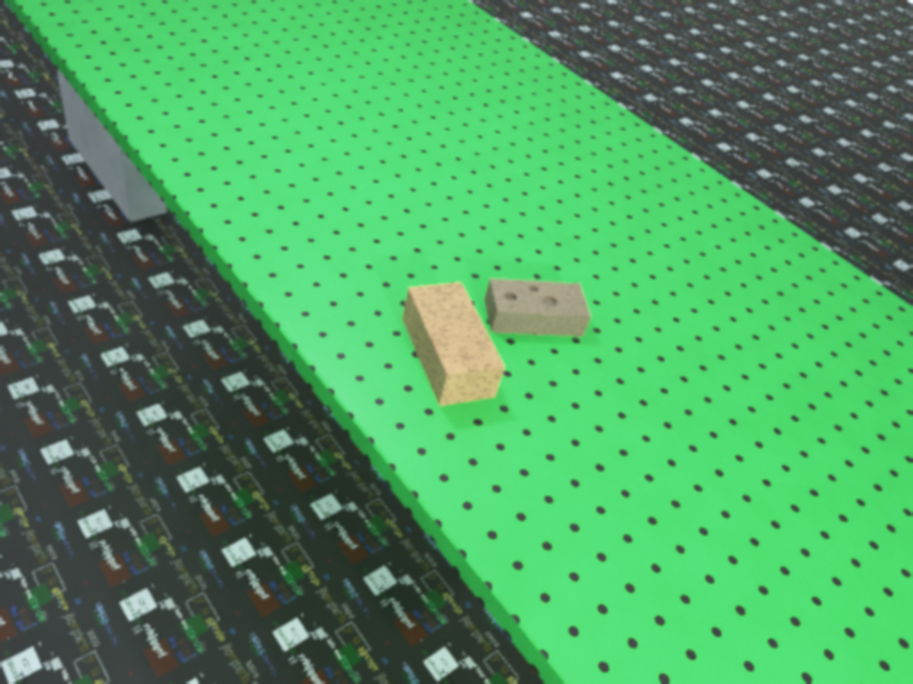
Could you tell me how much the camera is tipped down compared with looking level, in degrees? roughly 44°
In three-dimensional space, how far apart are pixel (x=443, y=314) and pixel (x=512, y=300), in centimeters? roughly 10 centimeters
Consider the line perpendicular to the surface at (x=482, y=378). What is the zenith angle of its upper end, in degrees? roughly 89°
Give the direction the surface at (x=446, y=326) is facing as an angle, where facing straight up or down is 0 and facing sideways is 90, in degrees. roughly 0°
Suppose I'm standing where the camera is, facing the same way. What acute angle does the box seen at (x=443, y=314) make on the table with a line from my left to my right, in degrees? roughly 70°
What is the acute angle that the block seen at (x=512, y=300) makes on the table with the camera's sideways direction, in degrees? roughly 7°
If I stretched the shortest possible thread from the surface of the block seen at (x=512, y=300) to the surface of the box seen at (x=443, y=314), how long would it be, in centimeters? roughly 3 centimeters
